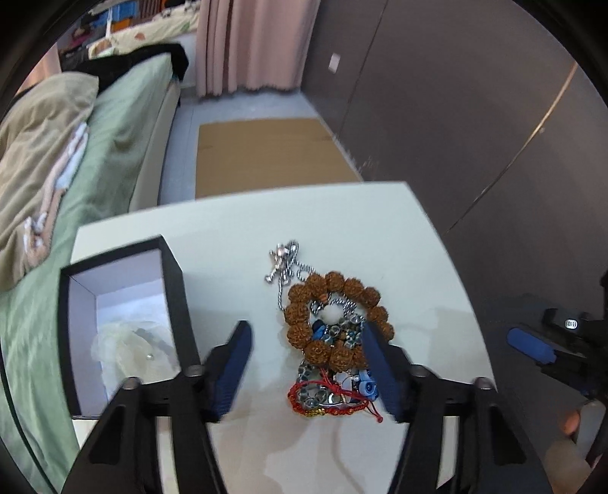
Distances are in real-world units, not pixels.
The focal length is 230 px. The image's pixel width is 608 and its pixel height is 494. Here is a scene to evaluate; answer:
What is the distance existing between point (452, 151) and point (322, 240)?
554 millimetres

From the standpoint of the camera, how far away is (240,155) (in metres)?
0.91

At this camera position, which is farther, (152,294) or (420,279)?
(420,279)

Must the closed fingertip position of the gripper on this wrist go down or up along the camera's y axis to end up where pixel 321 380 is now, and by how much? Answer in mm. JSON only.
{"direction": "down", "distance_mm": 48}

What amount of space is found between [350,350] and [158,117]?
907 mm

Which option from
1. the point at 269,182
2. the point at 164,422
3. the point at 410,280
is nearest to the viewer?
the point at 164,422

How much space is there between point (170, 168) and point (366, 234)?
93.6cm

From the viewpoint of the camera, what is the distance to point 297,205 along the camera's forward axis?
24.7 cm

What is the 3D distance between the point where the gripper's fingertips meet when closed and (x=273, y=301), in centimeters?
7.1

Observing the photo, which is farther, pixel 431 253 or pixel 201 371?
pixel 431 253

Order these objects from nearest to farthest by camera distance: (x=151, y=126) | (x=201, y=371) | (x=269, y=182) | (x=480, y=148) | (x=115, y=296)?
(x=201, y=371) → (x=115, y=296) → (x=480, y=148) → (x=151, y=126) → (x=269, y=182)

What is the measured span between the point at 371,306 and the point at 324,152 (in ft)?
3.25

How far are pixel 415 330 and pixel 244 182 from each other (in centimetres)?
81.1

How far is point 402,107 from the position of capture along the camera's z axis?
615mm

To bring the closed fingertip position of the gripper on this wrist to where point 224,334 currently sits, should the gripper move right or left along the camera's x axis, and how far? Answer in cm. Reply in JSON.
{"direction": "left", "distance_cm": 6.6}

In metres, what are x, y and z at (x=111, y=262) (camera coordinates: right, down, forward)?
(-0.148, -0.001, 0.133)

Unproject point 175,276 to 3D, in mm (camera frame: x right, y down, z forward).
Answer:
(-99, 9, 158)

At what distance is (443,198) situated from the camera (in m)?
0.58

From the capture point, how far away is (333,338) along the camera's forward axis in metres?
0.17

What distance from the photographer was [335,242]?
23.3cm

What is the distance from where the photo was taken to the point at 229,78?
3.403ft

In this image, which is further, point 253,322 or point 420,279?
point 420,279

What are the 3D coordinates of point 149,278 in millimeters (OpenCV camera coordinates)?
(-134, 12, 168)

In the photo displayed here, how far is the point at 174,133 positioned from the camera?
934 mm

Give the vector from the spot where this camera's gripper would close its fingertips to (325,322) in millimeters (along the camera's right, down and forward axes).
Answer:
(16, 14, 61)

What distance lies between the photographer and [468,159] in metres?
0.46

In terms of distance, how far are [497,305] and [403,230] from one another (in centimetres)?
45.6
